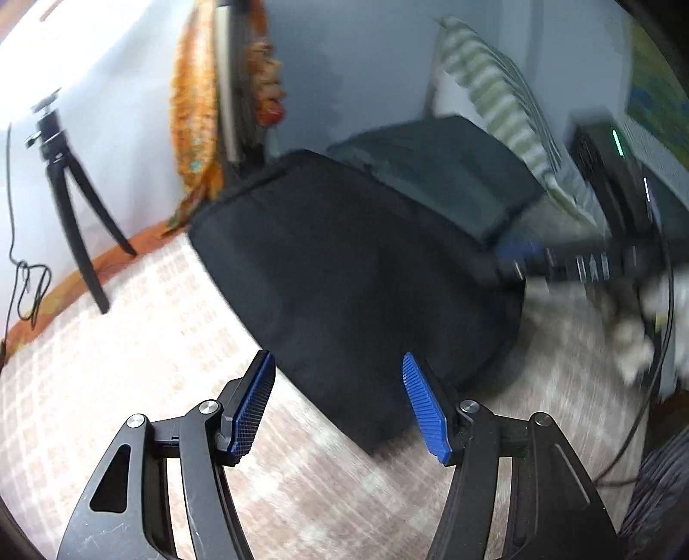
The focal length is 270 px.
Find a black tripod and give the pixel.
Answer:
(67, 213)

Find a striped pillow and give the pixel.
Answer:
[500, 99]

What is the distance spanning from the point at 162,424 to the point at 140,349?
138 millimetres

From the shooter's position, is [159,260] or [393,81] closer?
[159,260]

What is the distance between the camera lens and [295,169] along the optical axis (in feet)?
0.727

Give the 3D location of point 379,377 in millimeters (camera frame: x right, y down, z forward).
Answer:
(22, 50, 138)

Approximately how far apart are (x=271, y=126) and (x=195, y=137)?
9.2 centimetres

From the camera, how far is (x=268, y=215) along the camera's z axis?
0.194 m

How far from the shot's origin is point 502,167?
28.4 centimetres

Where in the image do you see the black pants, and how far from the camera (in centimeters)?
(358, 276), 17.2 centimeters

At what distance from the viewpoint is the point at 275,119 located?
260mm

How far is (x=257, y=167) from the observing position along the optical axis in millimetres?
288

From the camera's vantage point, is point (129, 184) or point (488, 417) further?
point (129, 184)

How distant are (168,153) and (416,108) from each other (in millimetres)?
533

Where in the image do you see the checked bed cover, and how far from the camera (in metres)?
(129, 345), 0.161 metres

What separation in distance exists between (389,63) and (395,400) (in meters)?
0.547

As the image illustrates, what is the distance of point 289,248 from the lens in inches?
7.12

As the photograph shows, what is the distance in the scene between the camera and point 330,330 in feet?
0.498

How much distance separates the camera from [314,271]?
0.172 m

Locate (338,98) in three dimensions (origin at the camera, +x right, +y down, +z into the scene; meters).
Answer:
(-0.001, -0.314, 0.363)

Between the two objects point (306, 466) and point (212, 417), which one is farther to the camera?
point (306, 466)
